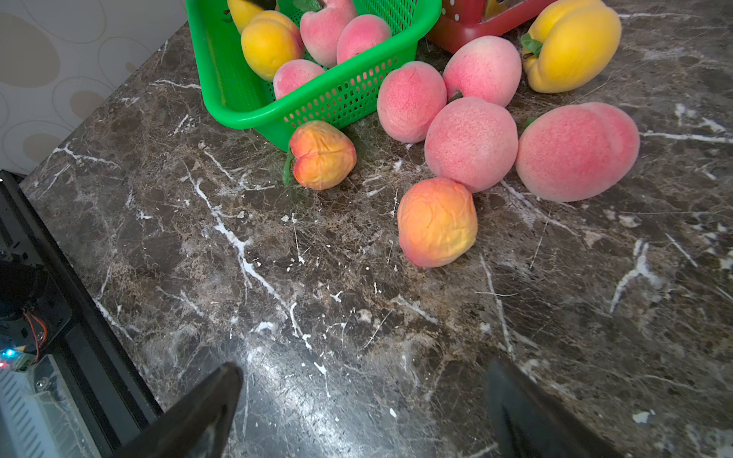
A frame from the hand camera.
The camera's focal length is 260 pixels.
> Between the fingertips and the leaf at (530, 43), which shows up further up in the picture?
The leaf at (530, 43).
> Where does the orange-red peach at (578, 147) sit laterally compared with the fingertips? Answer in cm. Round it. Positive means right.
16
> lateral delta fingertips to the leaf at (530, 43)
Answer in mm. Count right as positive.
171
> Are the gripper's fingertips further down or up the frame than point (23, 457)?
Up.
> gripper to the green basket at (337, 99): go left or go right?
left
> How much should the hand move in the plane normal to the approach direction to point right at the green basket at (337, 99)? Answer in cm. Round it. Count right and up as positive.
[-3, 8]
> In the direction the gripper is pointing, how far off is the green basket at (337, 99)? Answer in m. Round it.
0.25
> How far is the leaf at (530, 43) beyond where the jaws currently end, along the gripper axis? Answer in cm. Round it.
26
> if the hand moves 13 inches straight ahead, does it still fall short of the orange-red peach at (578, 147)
No.
